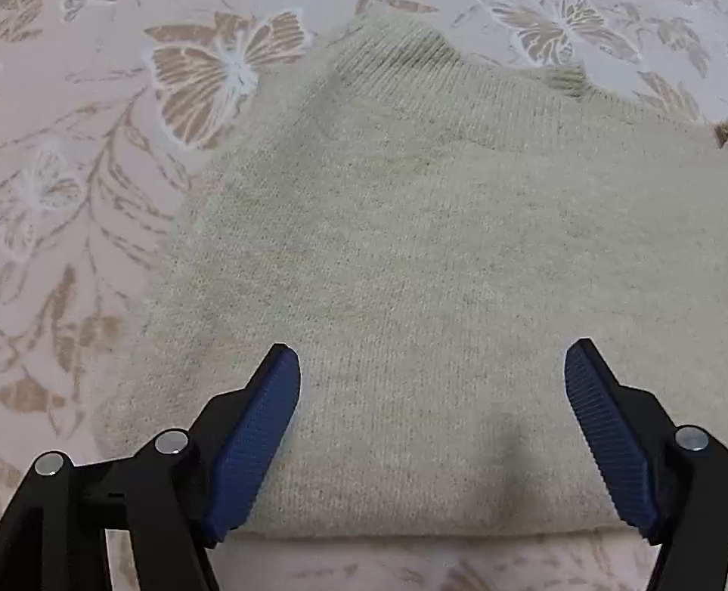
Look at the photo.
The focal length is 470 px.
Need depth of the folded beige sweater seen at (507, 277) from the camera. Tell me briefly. Somewhere near 18.4 centimeters.
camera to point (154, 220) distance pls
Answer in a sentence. I'd say 20.8 centimeters.
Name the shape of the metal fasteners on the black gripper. Round
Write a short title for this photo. Knit sweater on patterned fabric
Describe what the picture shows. A light beige-green knit sweater lies on pale fabric printed with butterflies and leaves, with two black gripper fingers with blue pads in front of it.
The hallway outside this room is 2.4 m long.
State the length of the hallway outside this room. The hallway is 2.4 m long.
